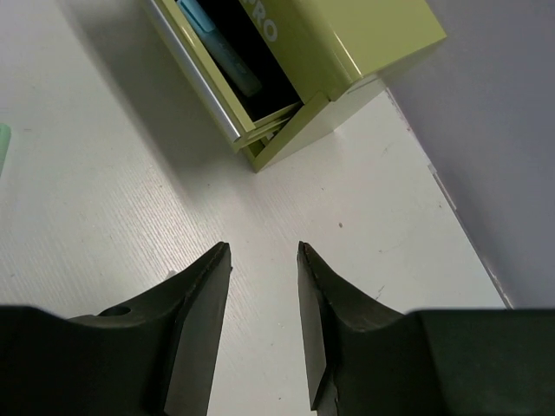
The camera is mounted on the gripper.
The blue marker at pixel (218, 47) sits 10.6 inches from the gripper's fingertips.
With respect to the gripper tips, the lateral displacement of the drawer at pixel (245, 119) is 0.8 inches left.
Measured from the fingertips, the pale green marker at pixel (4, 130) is 12.7 inches away.
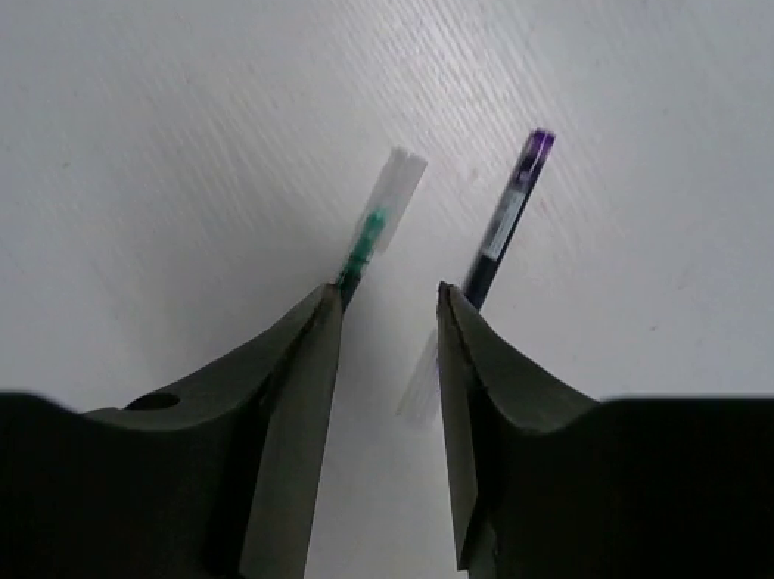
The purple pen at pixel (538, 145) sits 5.0 inches from the gripper's fingertips.
